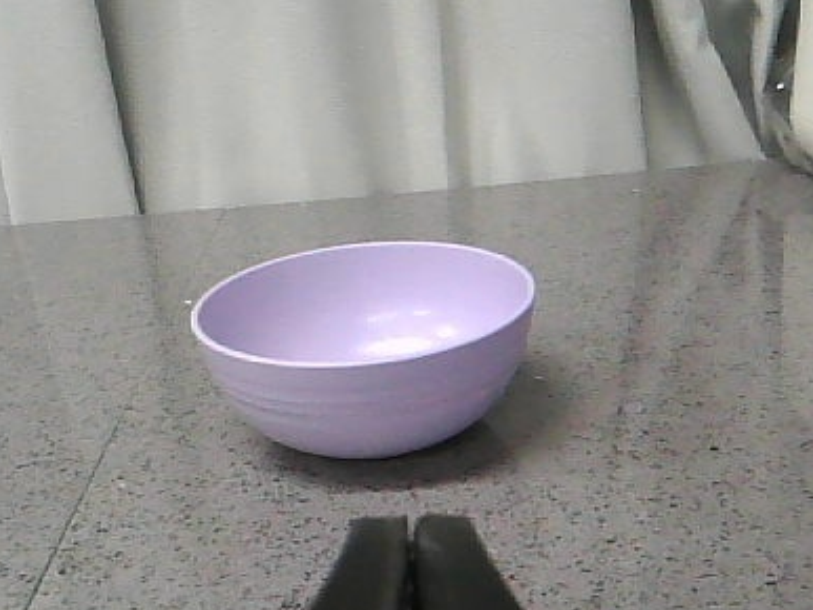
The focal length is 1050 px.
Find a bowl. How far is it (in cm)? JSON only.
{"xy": [284, 343], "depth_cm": 44.7}
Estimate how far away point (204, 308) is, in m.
0.414
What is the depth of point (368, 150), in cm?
78.2
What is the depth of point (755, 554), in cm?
32.9
